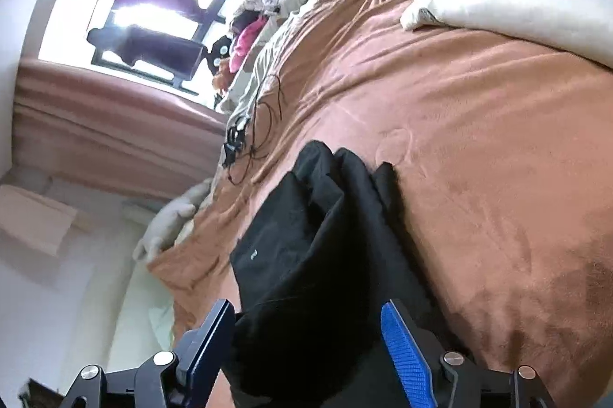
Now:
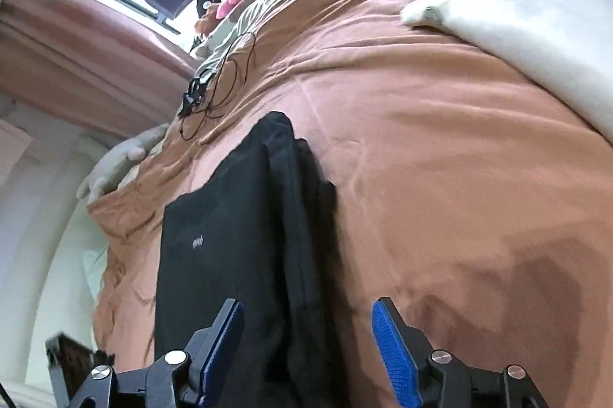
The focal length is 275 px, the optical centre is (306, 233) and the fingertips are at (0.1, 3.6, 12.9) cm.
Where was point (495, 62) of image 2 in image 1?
[482, 34]
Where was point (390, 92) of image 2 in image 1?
[415, 83]
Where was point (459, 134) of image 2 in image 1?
[480, 93]
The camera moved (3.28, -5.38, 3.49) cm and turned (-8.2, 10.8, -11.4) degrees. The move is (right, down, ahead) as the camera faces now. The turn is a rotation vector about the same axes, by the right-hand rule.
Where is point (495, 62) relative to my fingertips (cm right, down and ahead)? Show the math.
In image 1: (482, 34)
Lens distortion: too large to triangulate
Depth ~ 15.0 cm
Right of the camera ~ 15.4 cm
Down from the camera ~ -13.9 cm
From the fingertips = (right, down, depth) - fingertips = (15.4, -13.9, 15.0) - (0.1, 3.6, 12.9) = (15.3, -17.5, 2.1) cm
Between the fingers? no
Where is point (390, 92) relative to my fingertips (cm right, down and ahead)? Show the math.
In image 1: (415, 83)
Lens distortion: too large to triangulate
Depth ~ 23.2 cm
Right of the camera ~ 8.2 cm
Down from the camera ~ -13.7 cm
From the fingertips = (right, down, depth) - fingertips = (8.2, -13.7, 23.2) - (0.1, 3.6, 12.9) = (8.1, -17.3, 10.3) cm
Between the fingers? no
